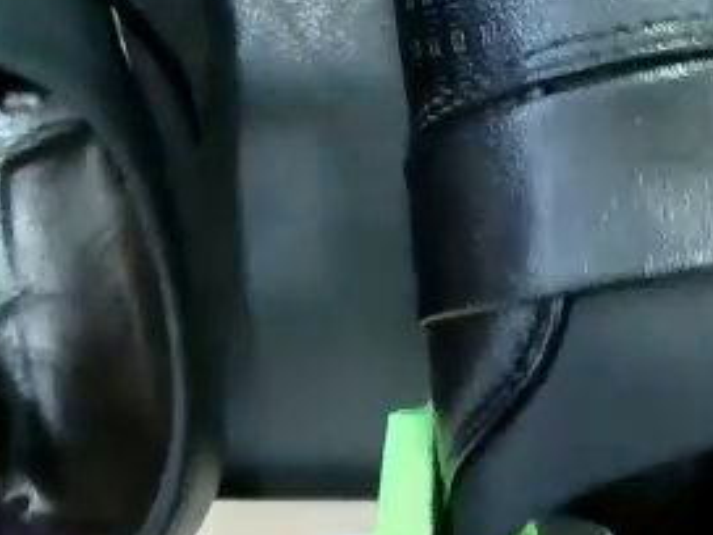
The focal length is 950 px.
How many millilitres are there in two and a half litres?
2,500 millilitres
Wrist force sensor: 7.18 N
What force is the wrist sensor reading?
The wrist sensor reads 7.18 N.
I want to know how far the textured black shoe at (x=627, y=32) is from the camera. Round it.
0.08 m.
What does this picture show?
It's a blurry close-up of shiny, dark, leather-like items that look like shoes, with a bright green piece between them near the bottom.
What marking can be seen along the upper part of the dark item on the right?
It has lines of stitch-like marks and a bumpy texture.
Guess how far the point at (x=300, y=163) is from the lens. Round it.
0.24 m.
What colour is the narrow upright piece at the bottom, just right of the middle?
It is bright green.
